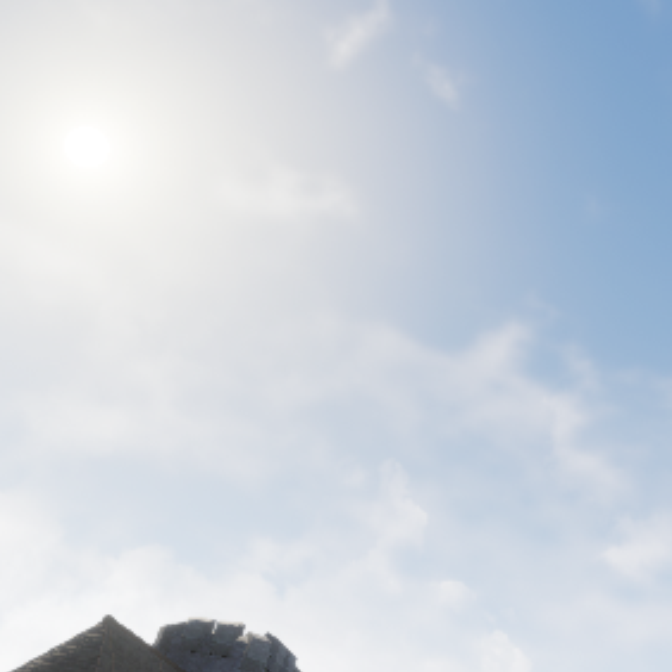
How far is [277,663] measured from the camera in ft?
175

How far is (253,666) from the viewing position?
169 ft

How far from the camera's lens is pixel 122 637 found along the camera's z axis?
145 feet

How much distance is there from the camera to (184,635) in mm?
53543

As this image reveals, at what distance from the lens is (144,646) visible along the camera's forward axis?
153 feet

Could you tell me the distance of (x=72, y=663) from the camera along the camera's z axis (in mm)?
40721

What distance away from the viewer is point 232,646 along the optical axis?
5242 cm

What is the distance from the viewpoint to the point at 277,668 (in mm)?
53643
